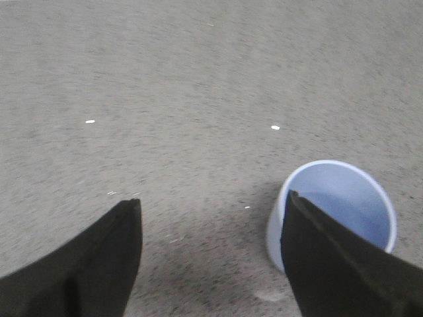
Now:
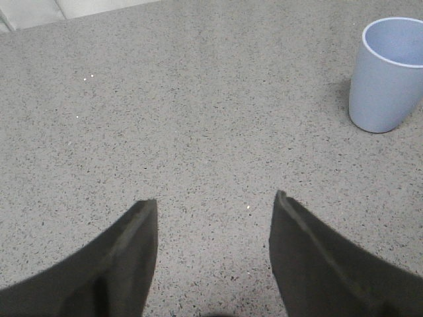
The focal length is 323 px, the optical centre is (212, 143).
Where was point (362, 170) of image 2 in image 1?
hidden
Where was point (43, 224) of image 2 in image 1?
hidden
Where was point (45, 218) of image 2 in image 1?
hidden
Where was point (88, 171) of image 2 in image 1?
hidden
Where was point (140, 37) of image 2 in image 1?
[175, 45]
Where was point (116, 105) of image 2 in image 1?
[141, 138]
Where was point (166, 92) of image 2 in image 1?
[201, 132]
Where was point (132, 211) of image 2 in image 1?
on the gripper
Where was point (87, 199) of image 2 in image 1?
hidden
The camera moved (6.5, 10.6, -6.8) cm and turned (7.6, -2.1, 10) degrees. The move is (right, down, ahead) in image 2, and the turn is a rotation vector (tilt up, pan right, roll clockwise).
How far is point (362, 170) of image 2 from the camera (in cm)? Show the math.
Same point in image 1: hidden, so can't triangulate
Estimated depth ≈ 34.1 cm
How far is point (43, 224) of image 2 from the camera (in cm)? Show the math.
Same point in image 1: hidden, so can't triangulate
Estimated depth ≈ 33.1 cm
